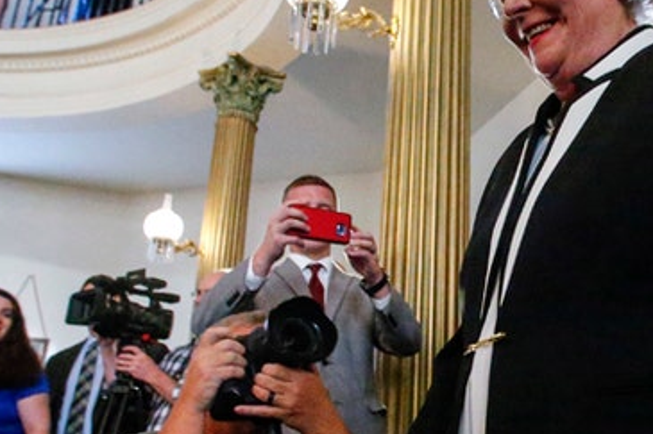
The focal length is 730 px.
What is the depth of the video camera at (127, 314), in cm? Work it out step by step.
Opposite edges: (68, 302), (179, 301)
Actual span ~ 35.4 cm
Span in pixels = sqrt((179 - 68)**2 + (302 - 301)**2) = 111 px
Distance from the camera = focal length * actual span / span in pixels = 730 * 35.4 / 111 = 232.8 cm
